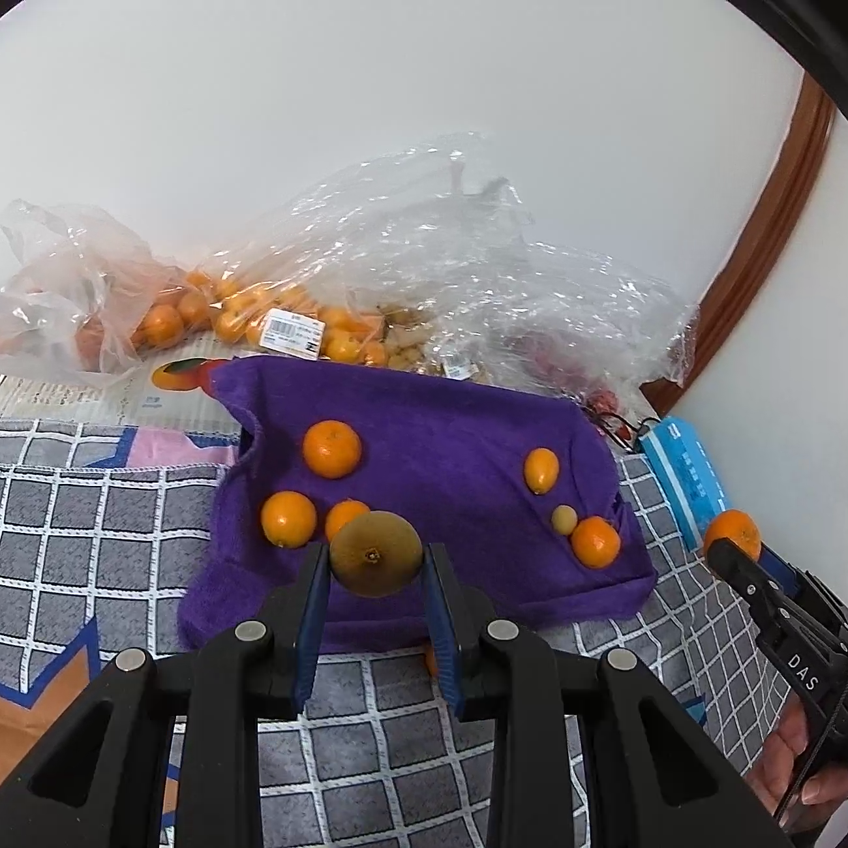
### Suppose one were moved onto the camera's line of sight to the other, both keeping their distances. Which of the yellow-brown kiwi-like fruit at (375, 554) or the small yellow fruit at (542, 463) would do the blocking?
The yellow-brown kiwi-like fruit.

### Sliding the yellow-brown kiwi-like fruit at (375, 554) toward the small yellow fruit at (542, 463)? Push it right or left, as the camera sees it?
Right.

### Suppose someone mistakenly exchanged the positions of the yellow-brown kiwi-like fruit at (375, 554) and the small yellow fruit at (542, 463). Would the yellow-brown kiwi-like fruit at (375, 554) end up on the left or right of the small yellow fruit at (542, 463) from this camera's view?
Right.

